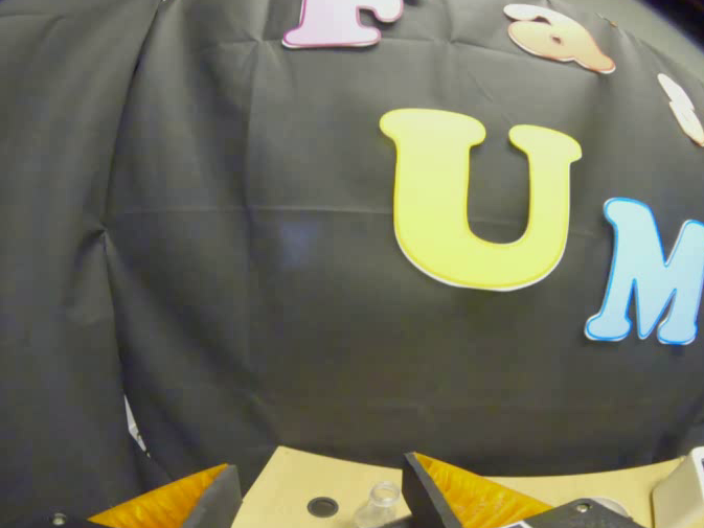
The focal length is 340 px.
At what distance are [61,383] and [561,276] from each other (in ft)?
3.317

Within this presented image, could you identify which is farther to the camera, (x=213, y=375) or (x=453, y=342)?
(x=213, y=375)

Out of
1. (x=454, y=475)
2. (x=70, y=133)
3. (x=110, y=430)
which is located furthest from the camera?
(x=110, y=430)

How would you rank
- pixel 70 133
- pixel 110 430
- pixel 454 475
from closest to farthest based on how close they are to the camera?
pixel 454 475, pixel 70 133, pixel 110 430

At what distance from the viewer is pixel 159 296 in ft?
2.140

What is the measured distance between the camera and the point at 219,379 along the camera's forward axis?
2.192ft

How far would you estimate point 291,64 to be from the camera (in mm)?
555

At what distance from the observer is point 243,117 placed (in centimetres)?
58.4

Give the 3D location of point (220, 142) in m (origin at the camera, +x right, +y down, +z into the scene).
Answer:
(-0.254, -0.286, 0.597)

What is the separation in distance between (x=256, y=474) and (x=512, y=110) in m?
1.112

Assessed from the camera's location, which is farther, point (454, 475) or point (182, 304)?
point (182, 304)

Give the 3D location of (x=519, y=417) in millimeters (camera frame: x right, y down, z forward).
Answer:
(362, 347, 567)

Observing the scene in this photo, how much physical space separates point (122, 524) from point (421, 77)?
709mm

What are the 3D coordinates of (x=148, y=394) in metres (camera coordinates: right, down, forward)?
(-0.539, 0.381, 0.700)

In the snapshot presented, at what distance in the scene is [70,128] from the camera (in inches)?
17.92

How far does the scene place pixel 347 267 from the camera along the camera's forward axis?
1.932 ft

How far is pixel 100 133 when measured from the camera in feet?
1.766

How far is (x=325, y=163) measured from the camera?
0.573 metres

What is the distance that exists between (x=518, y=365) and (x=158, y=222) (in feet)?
2.641

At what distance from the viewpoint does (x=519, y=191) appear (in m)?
0.526

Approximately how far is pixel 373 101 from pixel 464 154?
7.54 inches

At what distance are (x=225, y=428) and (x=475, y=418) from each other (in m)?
0.590
